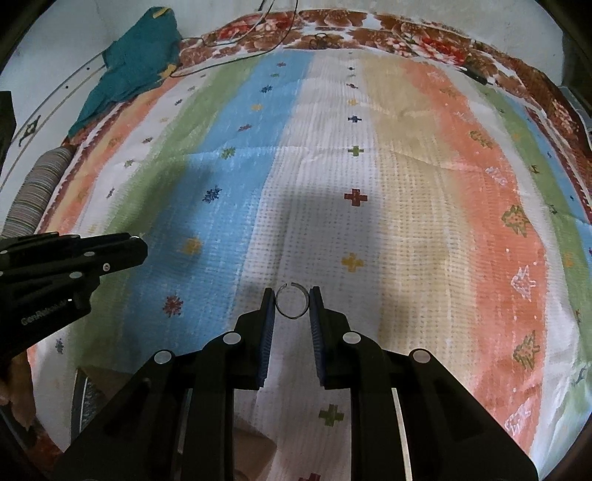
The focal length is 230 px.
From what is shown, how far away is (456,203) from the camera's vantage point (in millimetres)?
177

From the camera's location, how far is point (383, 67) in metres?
0.336

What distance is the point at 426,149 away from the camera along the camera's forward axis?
0.694 ft

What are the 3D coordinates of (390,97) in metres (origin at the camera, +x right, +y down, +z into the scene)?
(0.144, -0.220, 0.274)

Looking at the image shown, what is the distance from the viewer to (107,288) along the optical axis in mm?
179

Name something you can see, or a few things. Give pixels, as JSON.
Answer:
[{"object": "cardboard box", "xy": [255, 451]}, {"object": "thin silver open ring", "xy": [292, 300]}]

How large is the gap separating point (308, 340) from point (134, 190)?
0.918 ft

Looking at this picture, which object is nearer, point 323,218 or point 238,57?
point 323,218

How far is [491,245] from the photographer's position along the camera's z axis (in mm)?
156

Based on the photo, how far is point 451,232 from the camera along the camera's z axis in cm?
16.5

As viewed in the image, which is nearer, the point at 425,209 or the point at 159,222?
the point at 425,209

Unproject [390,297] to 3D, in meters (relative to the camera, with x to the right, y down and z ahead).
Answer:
(0.069, 0.040, 0.152)

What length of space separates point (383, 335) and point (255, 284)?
0.335 feet

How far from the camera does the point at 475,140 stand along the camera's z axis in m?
0.217

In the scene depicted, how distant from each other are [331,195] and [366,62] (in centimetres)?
39.3

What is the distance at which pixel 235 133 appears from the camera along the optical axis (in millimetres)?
265

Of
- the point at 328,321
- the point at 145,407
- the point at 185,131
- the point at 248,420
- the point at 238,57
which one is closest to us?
the point at 145,407

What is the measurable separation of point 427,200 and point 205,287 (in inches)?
8.25
